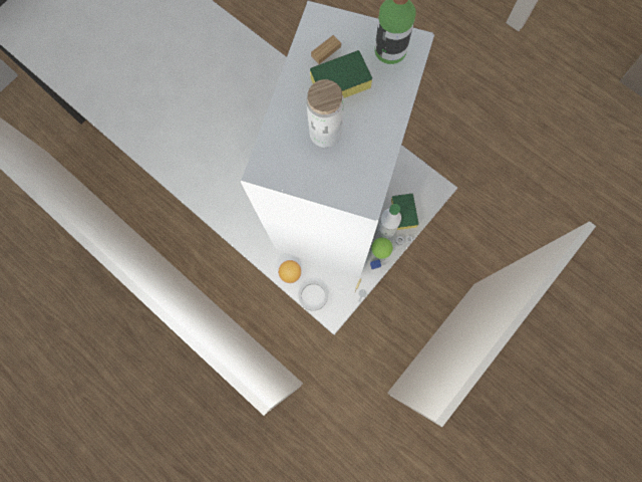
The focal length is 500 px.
How far into the scene is the block seen at 325,49, counting from the camera?
Answer: That's 1.06 m.
distance from the sponge seen at 345,73 to the block seen at 325,49?
Answer: I get 0.09 m.
What depth does the camera see the bottle seen at 389,221 at?
Answer: About 1.49 m.
Can you estimate how far the point at 445,360 is from the bottle seen at 389,221?
Answer: Approximately 0.52 m.
The point at 398,341 is how far from the point at 321,307?
Answer: Estimated: 0.89 m.
Give me the range from the camera to the sponge seen at 345,73.
Answer: Its depth is about 1.02 m.
What is the direct line distance between the point at 353,152 and the point at 260,210?
Answer: Around 0.29 m, point to point.
